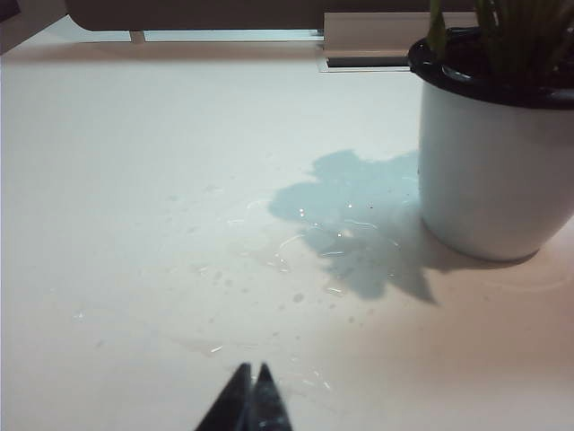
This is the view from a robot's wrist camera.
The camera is 21 cm above the table.
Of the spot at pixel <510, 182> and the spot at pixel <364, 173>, the spot at pixel <510, 182> is higher.
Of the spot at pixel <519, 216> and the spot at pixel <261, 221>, the spot at pixel <519, 216> is higher.
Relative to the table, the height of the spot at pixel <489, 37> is 14 cm.
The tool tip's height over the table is 12 cm.
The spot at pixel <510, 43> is 14 cm above the table.
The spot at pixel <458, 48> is 13 cm above the table.
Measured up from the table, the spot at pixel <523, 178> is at 8 cm.
